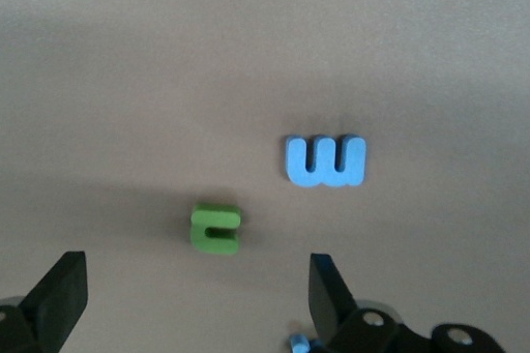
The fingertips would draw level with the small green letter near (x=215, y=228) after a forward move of 4.0 cm.
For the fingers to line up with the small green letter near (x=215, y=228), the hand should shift 0.7 cm right.
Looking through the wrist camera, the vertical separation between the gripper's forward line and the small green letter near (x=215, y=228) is 0.7 cm up.
